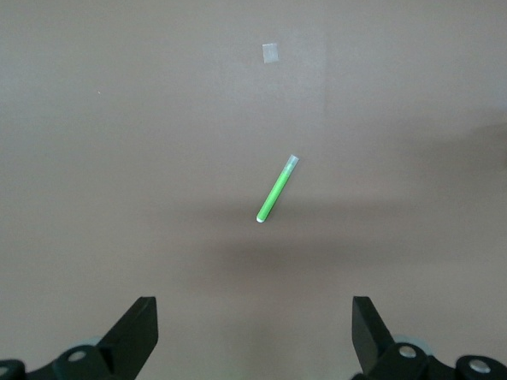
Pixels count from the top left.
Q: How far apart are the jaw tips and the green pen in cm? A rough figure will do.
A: 42 cm
